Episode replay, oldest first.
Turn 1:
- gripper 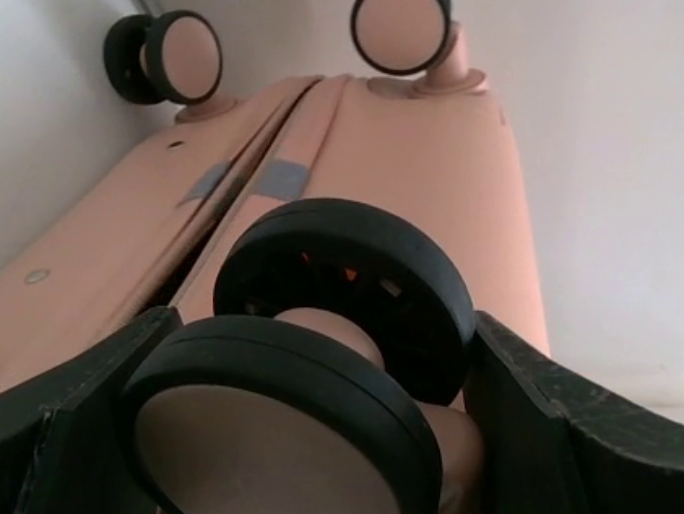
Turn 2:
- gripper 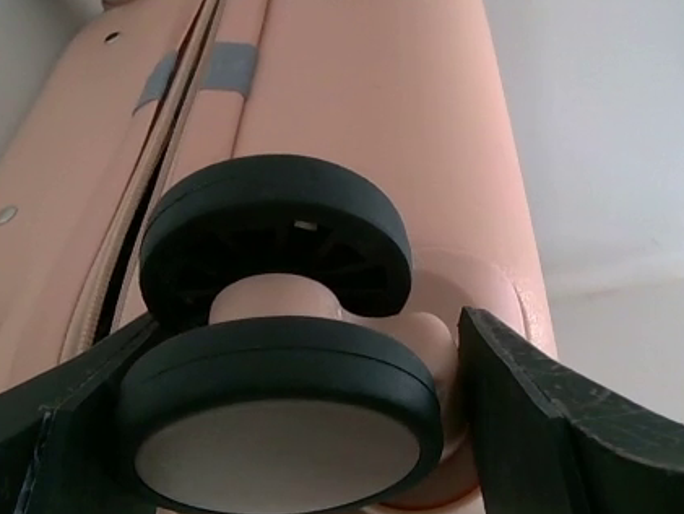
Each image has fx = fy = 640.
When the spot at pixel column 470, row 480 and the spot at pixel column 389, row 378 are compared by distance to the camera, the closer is the spot at pixel column 389, row 378.
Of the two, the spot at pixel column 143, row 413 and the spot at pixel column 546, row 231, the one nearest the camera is the spot at pixel column 143, row 413.
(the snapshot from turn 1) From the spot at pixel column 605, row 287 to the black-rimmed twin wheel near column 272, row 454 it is 25.8in.
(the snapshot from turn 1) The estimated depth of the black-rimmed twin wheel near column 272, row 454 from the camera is 3.4in.
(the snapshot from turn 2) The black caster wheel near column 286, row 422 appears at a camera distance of 3.5in.
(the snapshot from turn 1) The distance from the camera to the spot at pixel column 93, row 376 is 4.0in.
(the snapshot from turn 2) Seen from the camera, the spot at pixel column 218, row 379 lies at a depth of 3.4in.
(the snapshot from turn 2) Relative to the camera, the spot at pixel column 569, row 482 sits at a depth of 2.9in.
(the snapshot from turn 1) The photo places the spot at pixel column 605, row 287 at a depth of 26.5in.
